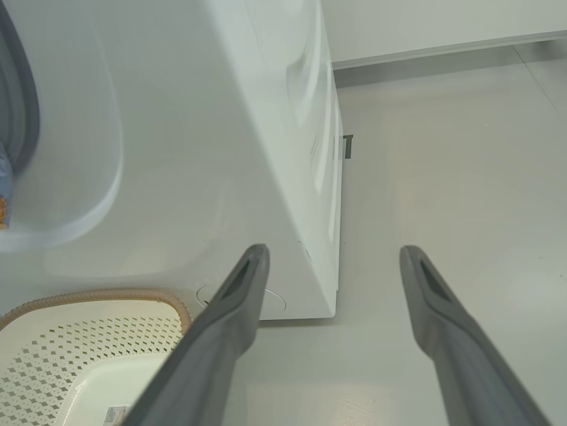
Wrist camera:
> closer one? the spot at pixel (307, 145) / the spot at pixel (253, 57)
the spot at pixel (253, 57)
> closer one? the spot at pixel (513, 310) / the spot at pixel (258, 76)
the spot at pixel (258, 76)
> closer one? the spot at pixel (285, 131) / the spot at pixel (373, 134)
the spot at pixel (285, 131)
